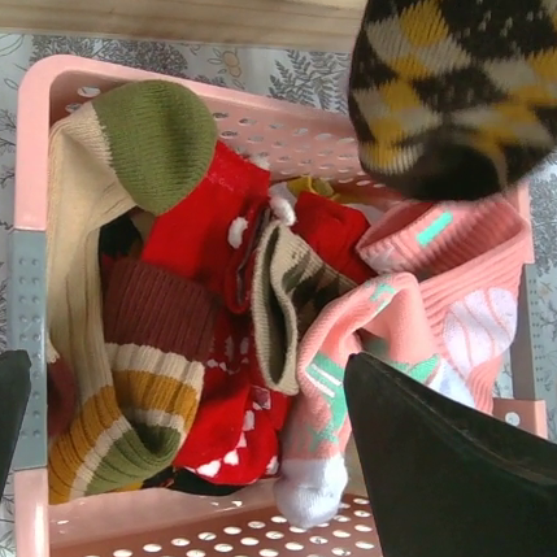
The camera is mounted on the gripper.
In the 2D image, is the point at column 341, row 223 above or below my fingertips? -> above
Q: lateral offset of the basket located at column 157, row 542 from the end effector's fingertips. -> left: 1.6cm
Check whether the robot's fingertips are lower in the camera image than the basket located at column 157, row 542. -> no
